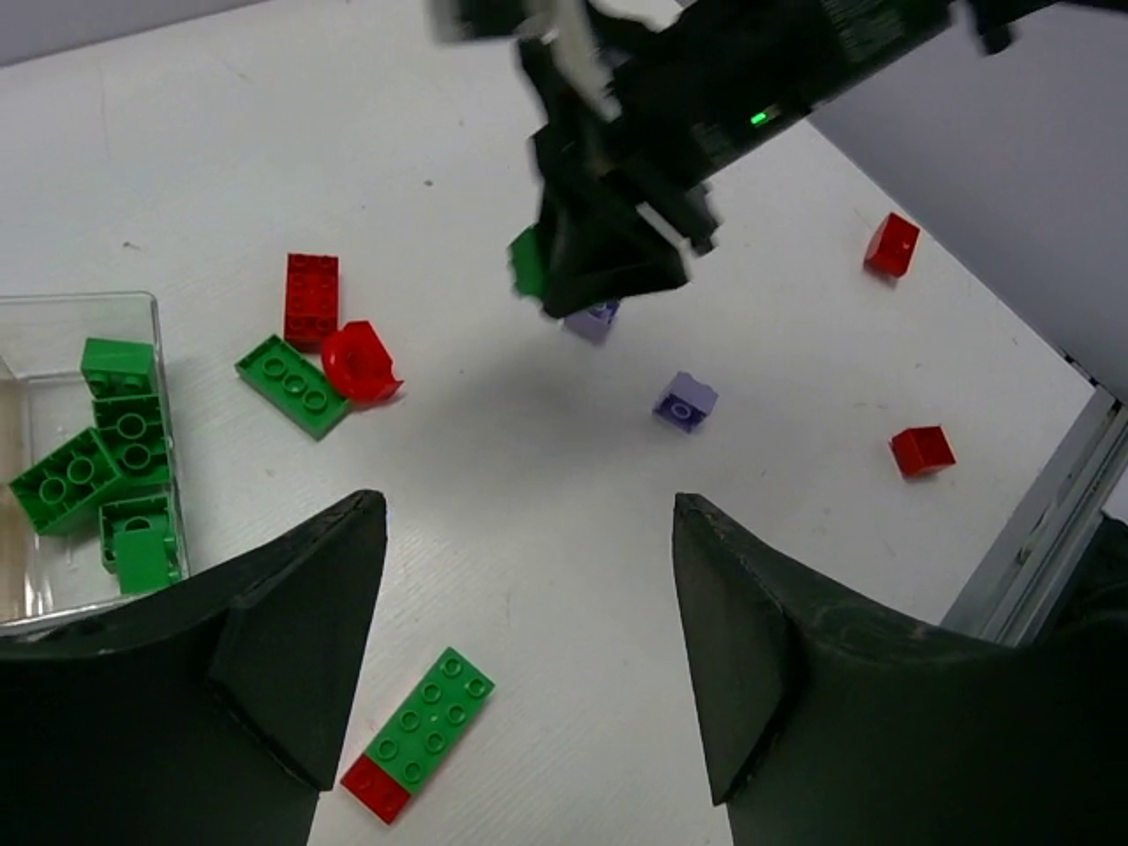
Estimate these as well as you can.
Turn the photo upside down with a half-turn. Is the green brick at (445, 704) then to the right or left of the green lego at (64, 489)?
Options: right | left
left
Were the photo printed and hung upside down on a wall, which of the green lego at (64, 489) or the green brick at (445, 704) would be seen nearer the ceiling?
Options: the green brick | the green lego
the green brick
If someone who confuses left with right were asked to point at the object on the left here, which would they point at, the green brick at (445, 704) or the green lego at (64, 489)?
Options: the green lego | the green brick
the green brick
